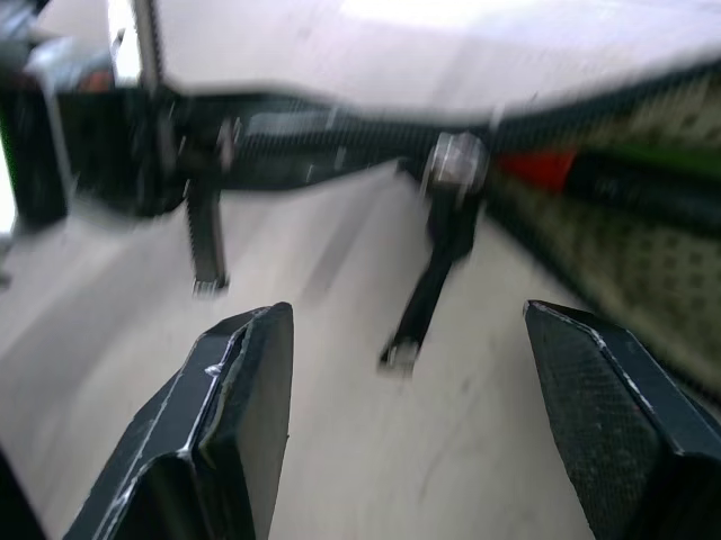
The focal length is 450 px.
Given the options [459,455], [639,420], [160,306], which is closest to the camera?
[639,420]

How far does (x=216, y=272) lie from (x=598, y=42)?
192 mm

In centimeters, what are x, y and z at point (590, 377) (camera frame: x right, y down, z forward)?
(3.9, 1.8, 7.3)

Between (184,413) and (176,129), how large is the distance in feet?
0.367

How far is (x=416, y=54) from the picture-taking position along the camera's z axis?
232mm

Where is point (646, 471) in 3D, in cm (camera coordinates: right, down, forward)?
(3.9, 2.7, 5.9)

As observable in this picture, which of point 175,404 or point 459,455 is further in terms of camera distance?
point 459,455

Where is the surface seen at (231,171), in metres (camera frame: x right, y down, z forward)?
(-0.042, -0.034, 0.150)

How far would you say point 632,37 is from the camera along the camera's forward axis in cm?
18.6

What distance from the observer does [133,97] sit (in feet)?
0.438

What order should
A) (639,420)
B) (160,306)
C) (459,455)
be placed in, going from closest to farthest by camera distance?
1. (639,420)
2. (459,455)
3. (160,306)

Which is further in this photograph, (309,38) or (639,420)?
(309,38)

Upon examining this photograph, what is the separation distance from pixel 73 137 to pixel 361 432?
5.68 inches

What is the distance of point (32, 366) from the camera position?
289 millimetres

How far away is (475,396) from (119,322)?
212 mm

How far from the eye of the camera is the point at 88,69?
13.3cm

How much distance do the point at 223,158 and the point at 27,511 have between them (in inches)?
9.43

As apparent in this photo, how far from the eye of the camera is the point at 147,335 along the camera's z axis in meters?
0.251

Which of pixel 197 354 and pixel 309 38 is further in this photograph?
pixel 309 38

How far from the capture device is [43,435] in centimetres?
26.4

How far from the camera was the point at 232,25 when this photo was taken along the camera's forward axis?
1.006 ft

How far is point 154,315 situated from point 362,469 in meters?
0.150

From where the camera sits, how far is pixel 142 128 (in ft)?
0.451
